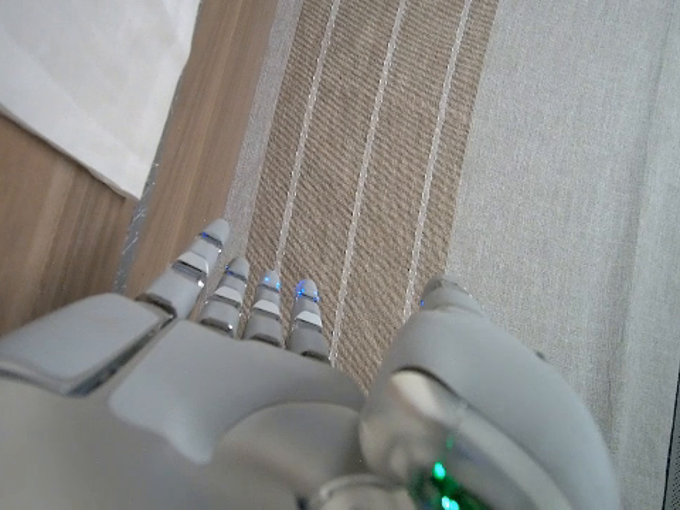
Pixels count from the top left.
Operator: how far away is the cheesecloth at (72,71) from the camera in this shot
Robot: approximately 4.9 in
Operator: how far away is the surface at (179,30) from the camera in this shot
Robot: approximately 7.8 in
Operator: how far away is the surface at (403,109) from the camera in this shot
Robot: approximately 21.6 in
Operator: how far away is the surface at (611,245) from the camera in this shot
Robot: approximately 23.7 in
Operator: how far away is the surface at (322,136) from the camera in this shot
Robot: approximately 20.4 in
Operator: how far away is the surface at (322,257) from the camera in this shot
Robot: approximately 19.7 in
